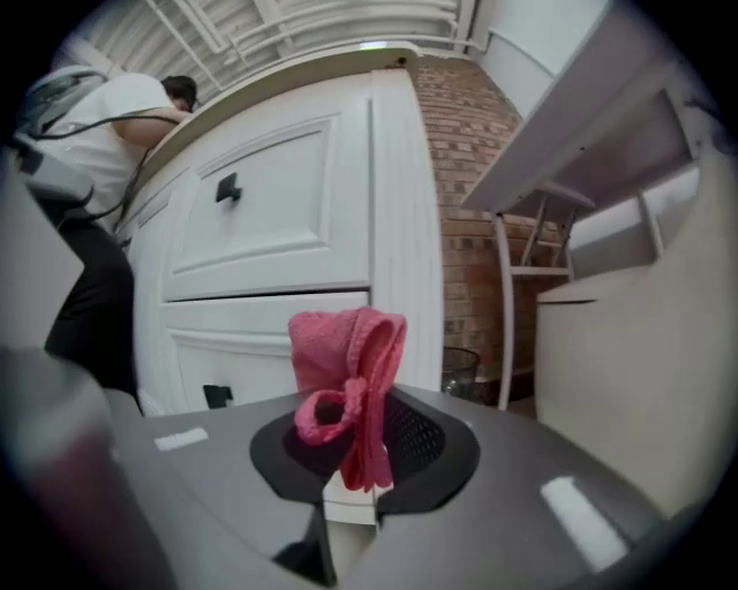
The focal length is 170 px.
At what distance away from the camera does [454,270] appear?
0.586 meters

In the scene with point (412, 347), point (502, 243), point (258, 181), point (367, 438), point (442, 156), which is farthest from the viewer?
point (442, 156)

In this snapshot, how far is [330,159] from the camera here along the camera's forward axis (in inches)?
5.25

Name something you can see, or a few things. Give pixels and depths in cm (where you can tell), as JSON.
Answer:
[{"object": "pink cloth", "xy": [346, 386]}, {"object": "brick wall", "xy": [473, 219], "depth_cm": 58.8}]

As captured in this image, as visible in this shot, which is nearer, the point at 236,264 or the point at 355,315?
the point at 355,315

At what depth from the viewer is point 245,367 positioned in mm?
129

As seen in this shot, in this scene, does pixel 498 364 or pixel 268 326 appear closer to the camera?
pixel 268 326

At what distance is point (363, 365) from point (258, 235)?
5.60 inches

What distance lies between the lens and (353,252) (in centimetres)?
12.4

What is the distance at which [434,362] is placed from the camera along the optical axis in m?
0.114

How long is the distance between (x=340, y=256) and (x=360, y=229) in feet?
0.082

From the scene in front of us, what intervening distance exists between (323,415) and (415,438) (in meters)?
0.045

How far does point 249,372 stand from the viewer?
12.9 cm

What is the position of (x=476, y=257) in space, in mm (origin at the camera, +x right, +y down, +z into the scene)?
(393, -139, 579)

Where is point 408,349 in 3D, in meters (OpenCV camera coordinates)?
(0.026, 0.038, 0.115)

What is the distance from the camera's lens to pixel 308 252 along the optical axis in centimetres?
12.7

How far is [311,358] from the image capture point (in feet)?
0.319

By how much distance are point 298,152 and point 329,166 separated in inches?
1.85
